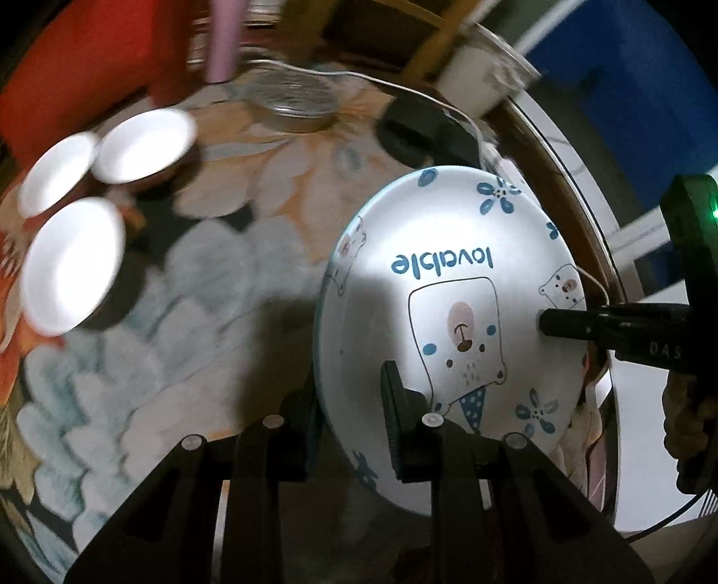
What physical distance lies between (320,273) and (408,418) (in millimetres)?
195

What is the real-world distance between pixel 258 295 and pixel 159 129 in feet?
0.742

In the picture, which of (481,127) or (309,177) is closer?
(309,177)

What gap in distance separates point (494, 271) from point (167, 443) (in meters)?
0.270

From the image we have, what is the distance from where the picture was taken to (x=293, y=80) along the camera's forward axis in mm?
303

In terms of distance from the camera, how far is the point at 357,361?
4.79 inches

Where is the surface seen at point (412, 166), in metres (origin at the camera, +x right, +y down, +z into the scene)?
(0.082, -0.200, 0.377)

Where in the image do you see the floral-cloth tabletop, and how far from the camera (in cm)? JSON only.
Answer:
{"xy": [202, 278], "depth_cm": 21.3}

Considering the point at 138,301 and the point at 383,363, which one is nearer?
the point at 383,363

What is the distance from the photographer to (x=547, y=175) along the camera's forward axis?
562 millimetres

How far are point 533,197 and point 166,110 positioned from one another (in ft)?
2.247

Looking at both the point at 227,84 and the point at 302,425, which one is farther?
the point at 227,84

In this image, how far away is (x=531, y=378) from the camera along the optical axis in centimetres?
15.7

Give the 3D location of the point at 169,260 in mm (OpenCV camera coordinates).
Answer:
(-169, -34, 204)

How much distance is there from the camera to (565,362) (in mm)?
151

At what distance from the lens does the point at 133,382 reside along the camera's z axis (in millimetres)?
160

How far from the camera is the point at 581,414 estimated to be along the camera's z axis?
36.6 centimetres

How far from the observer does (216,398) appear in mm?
187
